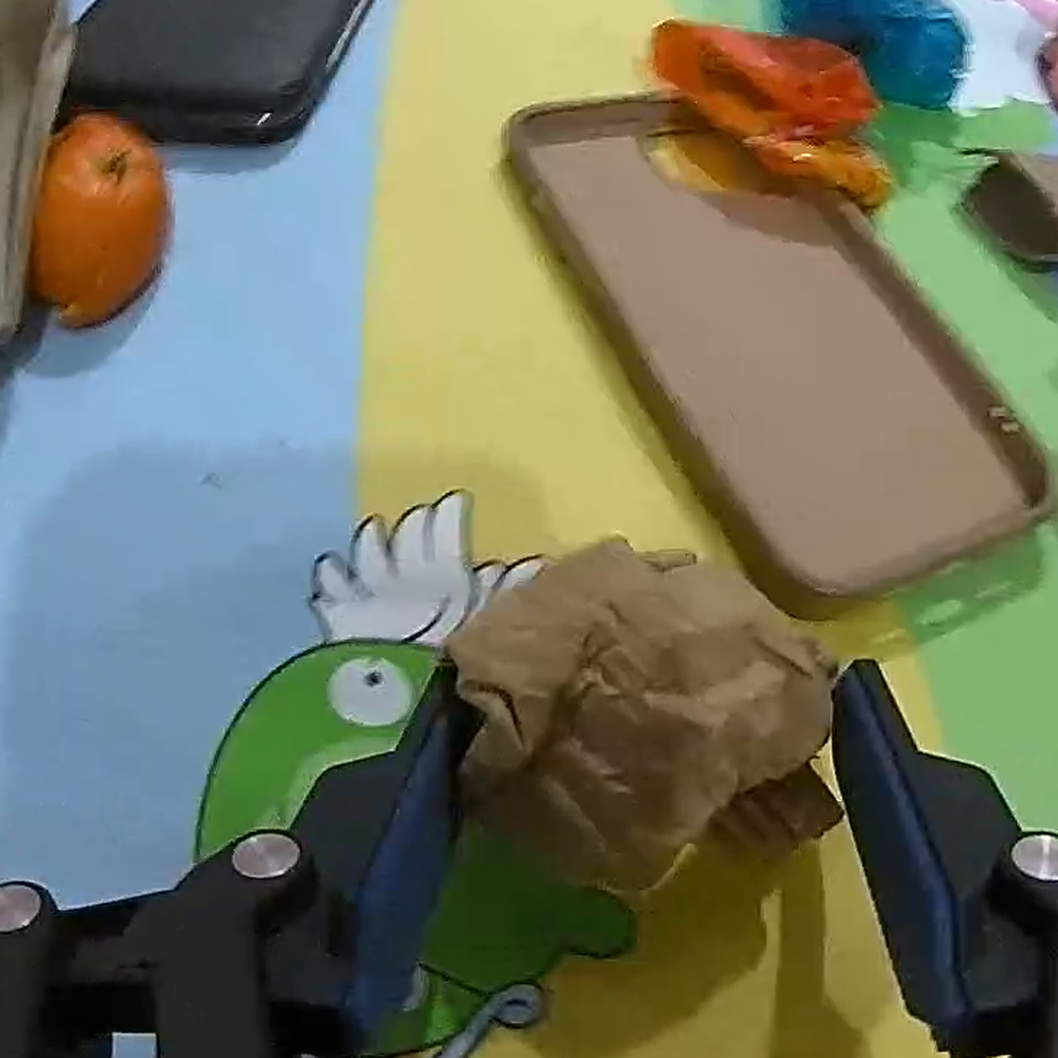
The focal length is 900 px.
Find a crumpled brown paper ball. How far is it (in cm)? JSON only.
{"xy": [638, 706], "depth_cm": 9.8}
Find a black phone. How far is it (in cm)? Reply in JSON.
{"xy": [232, 10], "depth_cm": 20.6}
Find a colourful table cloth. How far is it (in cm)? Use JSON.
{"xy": [102, 590], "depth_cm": 12.4}
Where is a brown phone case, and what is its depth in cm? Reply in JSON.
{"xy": [768, 329], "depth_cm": 19.3}
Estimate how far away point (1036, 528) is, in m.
0.170
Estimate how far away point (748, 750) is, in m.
0.103
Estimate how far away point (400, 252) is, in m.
0.184
